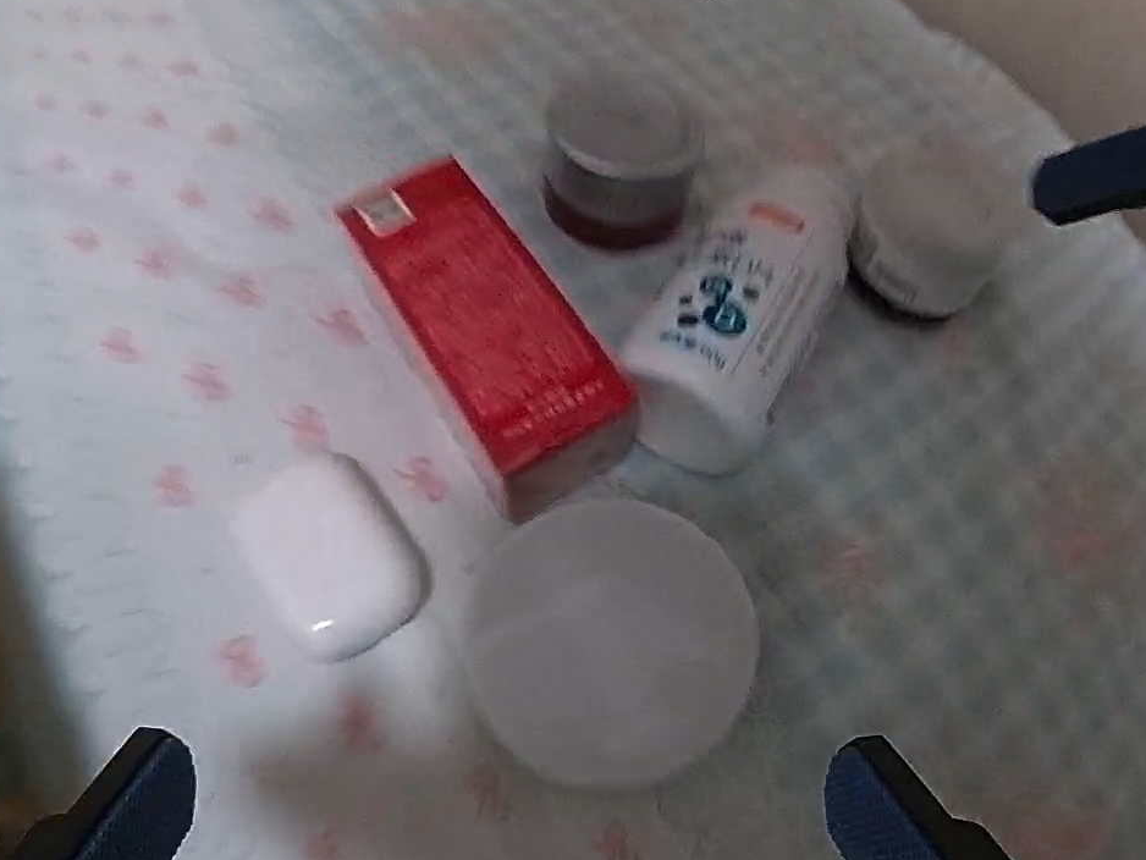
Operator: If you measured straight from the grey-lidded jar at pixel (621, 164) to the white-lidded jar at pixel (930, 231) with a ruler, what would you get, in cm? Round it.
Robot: Approx. 11 cm
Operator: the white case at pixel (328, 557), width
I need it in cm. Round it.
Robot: Approx. 5 cm
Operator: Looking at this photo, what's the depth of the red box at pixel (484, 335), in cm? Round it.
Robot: Approx. 20 cm
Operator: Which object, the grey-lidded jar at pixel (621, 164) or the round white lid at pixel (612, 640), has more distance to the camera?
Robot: The grey-lidded jar
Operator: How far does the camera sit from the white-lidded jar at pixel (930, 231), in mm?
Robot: Approx. 218 mm
